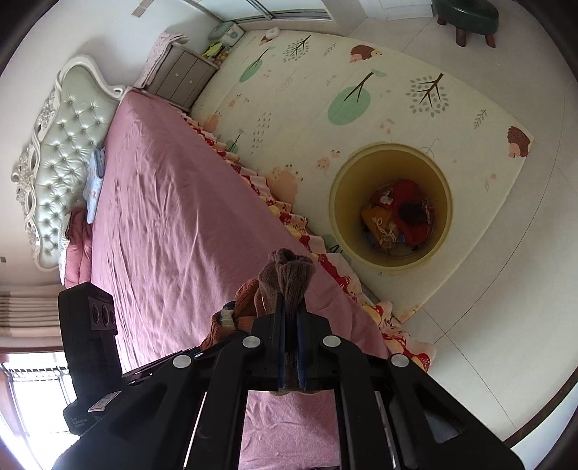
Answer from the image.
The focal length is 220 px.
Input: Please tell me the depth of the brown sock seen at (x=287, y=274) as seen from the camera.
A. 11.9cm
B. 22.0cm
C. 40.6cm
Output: A. 11.9cm
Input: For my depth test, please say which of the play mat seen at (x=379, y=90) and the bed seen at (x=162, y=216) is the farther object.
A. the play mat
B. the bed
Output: A. the play mat
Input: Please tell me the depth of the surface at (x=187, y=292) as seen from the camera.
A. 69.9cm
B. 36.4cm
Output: B. 36.4cm
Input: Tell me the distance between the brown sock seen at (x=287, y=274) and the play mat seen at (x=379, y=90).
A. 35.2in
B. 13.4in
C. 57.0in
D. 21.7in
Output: A. 35.2in
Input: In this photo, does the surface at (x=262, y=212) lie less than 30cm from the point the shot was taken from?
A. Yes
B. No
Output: B. No
